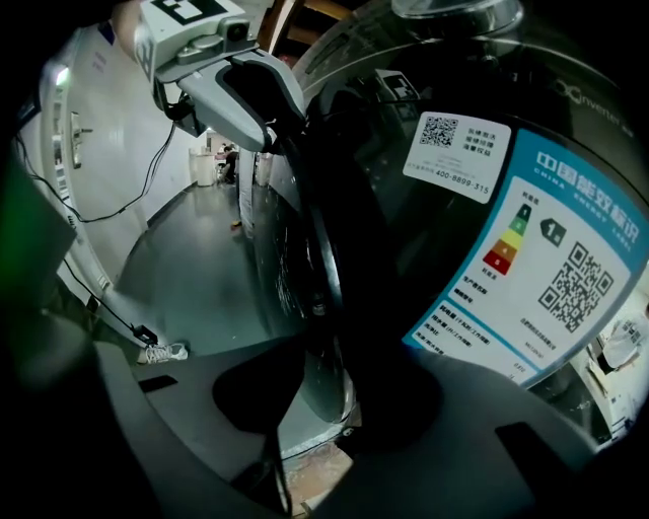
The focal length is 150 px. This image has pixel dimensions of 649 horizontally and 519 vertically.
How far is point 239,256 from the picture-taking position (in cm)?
101.9

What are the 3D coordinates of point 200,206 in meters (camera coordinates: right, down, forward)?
(-1.728, -0.732, 1.655)

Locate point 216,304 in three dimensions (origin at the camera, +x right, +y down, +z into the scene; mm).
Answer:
(-579, 231, 677)

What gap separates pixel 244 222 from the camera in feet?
3.016

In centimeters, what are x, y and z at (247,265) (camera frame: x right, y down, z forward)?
(-54.5, 3.3, 97.4)

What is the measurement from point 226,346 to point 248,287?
35.7 cm

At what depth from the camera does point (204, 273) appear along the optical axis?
0.820 meters

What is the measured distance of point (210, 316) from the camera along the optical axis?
614 mm

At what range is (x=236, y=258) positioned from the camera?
0.996m

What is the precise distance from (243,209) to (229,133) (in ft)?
3.108

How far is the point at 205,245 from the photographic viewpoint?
103.6 cm

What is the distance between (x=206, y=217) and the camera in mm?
1423

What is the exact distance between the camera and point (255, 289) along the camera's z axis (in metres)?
0.824

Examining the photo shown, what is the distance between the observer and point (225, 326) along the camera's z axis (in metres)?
0.599

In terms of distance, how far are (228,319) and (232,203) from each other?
6.177 ft
